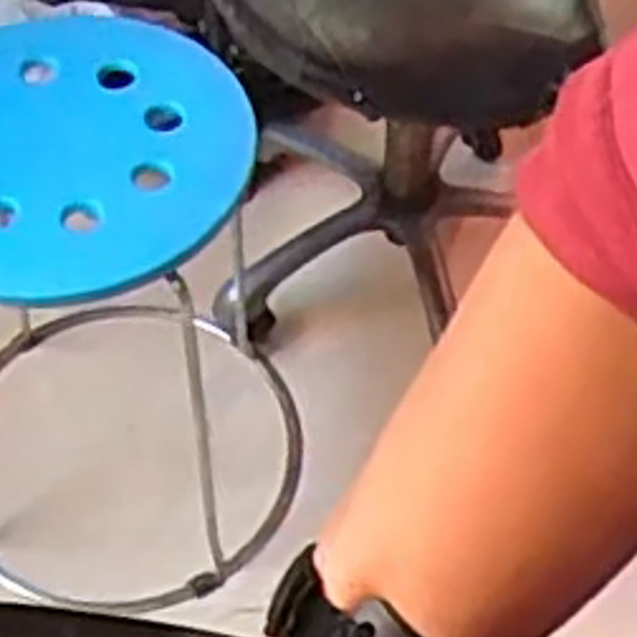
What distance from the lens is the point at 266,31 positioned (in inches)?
47.21

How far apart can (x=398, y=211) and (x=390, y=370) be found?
0.186 m

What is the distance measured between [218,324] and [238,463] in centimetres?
18.6

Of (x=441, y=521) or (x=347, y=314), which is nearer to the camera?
(x=441, y=521)

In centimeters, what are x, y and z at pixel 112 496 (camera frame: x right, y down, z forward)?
(-21.3, 18.5, 144.5)

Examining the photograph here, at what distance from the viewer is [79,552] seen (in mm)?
1403

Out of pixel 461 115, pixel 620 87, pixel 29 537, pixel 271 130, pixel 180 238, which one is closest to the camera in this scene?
pixel 620 87

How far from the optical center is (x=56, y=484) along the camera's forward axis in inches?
56.61

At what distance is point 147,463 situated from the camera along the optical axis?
4.845 feet

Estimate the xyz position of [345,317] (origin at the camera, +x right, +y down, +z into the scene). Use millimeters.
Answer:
(29, -1, 1571)

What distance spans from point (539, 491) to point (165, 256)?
743 mm

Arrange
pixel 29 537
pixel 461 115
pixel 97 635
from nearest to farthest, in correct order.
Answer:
pixel 97 635, pixel 461 115, pixel 29 537

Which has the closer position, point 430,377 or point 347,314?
point 430,377

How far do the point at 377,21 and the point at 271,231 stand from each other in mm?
337

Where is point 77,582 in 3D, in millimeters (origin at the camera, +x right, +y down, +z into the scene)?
(-238, 261, 1378)

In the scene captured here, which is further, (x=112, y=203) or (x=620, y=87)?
(x=112, y=203)

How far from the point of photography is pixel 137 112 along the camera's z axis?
114.5 cm

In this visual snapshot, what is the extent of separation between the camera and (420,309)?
1604 mm

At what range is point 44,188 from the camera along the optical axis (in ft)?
3.581

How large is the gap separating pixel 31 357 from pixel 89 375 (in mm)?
67

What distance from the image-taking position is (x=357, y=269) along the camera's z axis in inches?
61.49

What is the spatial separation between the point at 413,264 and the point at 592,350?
1.207 metres

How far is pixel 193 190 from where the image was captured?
111.0 centimetres
